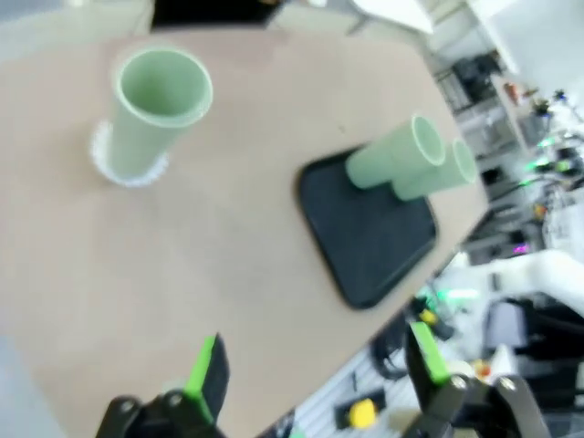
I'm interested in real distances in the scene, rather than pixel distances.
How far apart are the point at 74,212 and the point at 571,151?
110.1cm

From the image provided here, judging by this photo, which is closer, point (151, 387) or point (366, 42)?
point (151, 387)

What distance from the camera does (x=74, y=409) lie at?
10.40 inches

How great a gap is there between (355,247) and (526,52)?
5038 millimetres

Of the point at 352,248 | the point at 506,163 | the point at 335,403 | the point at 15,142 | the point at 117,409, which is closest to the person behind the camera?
the point at 117,409

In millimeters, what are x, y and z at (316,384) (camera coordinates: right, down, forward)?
(36, 233, 447)

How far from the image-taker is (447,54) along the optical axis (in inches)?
133.24

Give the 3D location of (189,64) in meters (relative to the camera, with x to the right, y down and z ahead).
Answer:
(-0.095, -0.150, 0.278)

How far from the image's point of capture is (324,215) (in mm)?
534

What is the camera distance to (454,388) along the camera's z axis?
84 mm

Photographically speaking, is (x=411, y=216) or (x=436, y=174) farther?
(x=411, y=216)

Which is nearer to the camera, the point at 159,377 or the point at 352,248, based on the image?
the point at 159,377

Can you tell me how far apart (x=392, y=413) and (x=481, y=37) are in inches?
158.78

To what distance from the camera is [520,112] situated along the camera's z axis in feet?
5.926

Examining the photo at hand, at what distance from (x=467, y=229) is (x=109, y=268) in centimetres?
85.0

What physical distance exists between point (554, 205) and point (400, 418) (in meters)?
2.332

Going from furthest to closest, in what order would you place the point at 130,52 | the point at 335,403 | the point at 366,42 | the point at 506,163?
the point at 506,163, the point at 366,42, the point at 335,403, the point at 130,52

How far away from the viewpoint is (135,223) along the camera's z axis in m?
0.363

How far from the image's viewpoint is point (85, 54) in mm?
361

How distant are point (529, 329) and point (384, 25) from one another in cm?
297.3

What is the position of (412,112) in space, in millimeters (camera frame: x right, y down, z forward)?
(320, -294, 804)

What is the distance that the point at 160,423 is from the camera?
84mm

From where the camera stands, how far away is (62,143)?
0.327 m
